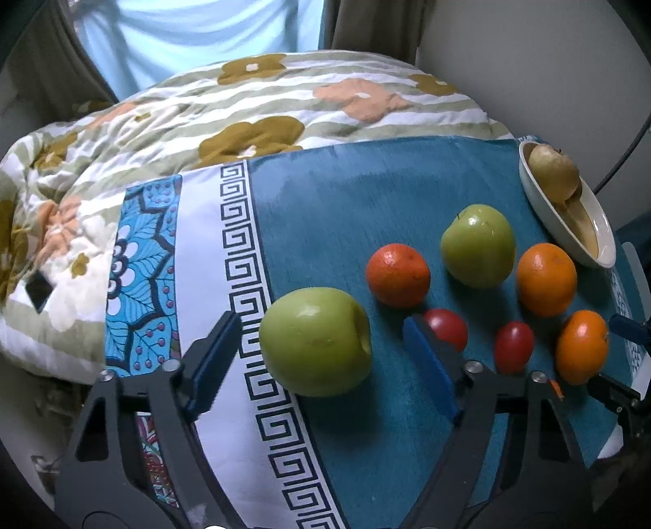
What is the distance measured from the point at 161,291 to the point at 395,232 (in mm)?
168

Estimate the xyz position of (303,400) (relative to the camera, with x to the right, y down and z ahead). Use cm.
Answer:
(-1.2, 8.1, 11.5)

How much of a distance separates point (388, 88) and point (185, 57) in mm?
1034

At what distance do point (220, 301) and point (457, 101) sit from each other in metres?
0.924

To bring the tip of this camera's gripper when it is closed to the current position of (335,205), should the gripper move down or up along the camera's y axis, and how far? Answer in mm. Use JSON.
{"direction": "up", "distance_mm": 67}

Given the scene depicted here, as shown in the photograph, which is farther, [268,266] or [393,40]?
[393,40]

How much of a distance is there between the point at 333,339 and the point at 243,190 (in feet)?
0.472

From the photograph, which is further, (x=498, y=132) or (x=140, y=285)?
(x=498, y=132)

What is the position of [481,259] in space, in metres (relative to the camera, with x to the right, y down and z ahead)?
(0.090, 0.006, 0.124)

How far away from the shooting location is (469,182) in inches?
8.41

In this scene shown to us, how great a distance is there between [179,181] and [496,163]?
34.5 cm

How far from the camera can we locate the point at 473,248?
0.125 metres

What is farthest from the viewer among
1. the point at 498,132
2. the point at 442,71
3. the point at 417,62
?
the point at 417,62

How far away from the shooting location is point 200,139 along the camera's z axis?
0.522 meters

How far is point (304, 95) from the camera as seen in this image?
62.3 centimetres

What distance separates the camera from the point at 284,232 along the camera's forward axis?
170 millimetres

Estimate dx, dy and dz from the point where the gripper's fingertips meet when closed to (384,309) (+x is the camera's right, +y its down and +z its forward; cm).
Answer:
(3.6, 0.2, 1.5)

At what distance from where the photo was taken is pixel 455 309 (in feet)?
0.479

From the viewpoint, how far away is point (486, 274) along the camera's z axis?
4.97 inches

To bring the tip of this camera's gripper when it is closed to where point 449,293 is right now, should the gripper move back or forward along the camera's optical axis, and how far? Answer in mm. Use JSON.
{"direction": "forward", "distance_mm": 22}

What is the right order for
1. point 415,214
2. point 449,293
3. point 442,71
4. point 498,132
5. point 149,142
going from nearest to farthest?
point 449,293 < point 415,214 < point 149,142 < point 498,132 < point 442,71

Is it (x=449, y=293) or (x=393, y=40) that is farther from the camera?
(x=393, y=40)

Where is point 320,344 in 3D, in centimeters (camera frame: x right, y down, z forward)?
(-0.2, 3.6, 8.9)

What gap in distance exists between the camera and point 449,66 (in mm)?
873

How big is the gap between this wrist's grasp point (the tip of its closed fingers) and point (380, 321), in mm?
36

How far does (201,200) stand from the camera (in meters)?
0.180

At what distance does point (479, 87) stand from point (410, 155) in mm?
1024
